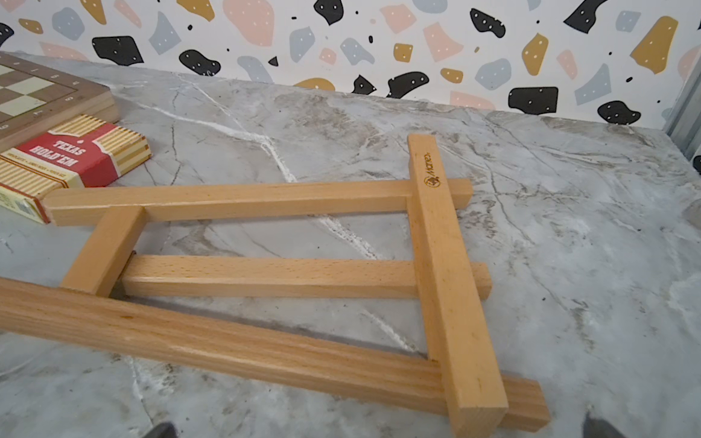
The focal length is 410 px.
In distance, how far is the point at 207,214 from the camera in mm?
273

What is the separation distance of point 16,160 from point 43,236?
67 mm

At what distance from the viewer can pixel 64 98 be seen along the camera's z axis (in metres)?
0.354

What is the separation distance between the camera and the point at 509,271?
26.8 centimetres

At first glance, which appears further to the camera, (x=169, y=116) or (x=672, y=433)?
(x=169, y=116)

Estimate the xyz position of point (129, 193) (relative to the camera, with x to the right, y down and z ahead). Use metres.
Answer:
(-0.137, -0.015, 0.267)

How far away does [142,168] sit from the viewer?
1.116ft

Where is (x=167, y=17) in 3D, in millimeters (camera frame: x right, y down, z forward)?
(-205, -213, 475)

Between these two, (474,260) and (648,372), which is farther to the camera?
(474,260)

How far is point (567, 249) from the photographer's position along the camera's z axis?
0.283m

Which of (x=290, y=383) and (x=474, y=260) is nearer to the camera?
(x=290, y=383)

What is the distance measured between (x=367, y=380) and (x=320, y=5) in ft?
1.251

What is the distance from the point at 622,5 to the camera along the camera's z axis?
383mm

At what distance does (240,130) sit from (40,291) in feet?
0.702

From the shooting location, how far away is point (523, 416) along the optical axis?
0.181 m

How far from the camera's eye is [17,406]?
20.2 centimetres

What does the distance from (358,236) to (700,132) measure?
0.404m
